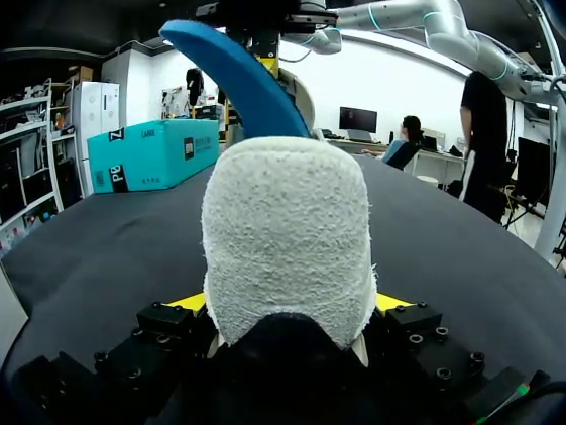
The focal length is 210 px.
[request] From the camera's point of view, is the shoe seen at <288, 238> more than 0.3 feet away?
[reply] No
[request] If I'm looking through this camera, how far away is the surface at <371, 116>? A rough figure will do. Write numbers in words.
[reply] Nine feet
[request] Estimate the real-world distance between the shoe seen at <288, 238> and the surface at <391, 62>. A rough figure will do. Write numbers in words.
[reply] Thirteen feet
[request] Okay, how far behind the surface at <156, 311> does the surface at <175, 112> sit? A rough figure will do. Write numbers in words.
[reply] Ten feet
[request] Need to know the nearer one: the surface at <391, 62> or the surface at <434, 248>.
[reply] The surface at <434, 248>
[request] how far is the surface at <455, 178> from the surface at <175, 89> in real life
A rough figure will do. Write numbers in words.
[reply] Seventeen feet
